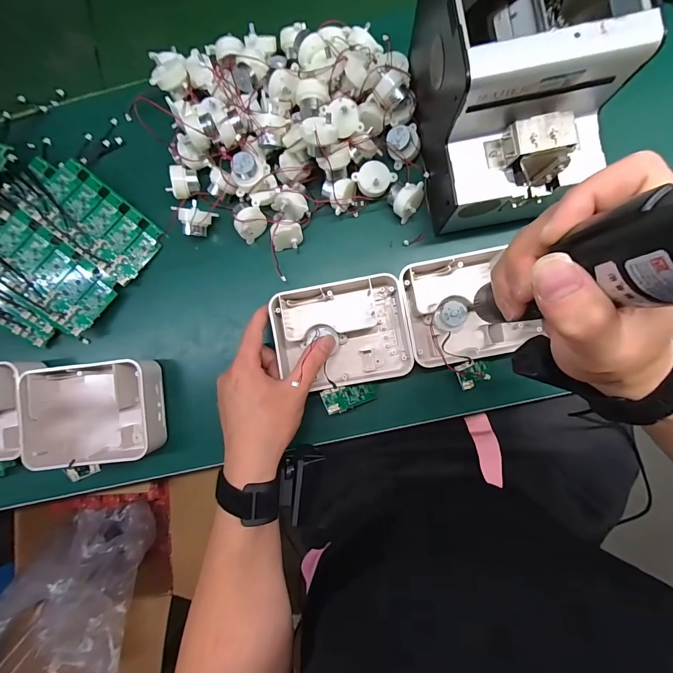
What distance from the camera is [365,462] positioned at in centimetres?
43.9

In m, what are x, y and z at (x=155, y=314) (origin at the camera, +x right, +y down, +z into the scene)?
(-0.197, -0.023, 0.381)

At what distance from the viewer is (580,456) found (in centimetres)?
45.2

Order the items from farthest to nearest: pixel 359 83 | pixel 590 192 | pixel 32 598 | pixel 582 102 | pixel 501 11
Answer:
pixel 32 598 > pixel 359 83 > pixel 582 102 > pixel 501 11 > pixel 590 192

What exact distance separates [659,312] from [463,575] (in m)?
0.350

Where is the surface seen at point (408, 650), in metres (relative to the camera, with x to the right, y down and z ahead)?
(0.070, 0.309, 0.344)

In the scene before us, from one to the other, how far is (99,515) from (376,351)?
0.896 m

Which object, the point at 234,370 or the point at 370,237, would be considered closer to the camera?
the point at 234,370

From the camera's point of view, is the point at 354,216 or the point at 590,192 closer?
the point at 590,192

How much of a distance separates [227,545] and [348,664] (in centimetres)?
17.0

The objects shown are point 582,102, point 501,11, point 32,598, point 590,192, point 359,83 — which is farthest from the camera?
point 32,598

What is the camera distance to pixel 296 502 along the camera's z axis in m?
0.321

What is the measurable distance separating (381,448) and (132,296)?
341 mm

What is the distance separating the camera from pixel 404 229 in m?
0.373

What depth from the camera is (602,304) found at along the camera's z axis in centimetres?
13.5

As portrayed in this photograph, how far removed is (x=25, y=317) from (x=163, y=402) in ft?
0.534

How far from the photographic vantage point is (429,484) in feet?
1.400

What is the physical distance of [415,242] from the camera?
37.3cm

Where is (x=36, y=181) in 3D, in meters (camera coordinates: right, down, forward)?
(-0.304, -0.157, 0.354)

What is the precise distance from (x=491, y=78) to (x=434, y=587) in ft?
1.511

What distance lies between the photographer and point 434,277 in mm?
369

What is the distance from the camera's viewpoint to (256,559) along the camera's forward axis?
0.978ft
